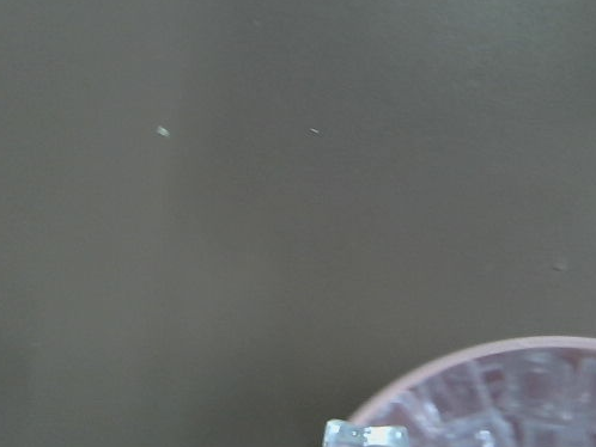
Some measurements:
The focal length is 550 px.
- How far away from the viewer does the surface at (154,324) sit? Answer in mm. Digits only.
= 299
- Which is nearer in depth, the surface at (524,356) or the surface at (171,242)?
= surface at (524,356)
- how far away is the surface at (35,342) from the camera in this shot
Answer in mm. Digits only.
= 307
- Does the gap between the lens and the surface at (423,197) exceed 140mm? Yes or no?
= yes
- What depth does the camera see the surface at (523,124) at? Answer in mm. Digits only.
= 280
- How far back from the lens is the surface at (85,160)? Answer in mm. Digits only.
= 309
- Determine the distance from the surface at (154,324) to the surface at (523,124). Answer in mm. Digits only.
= 220
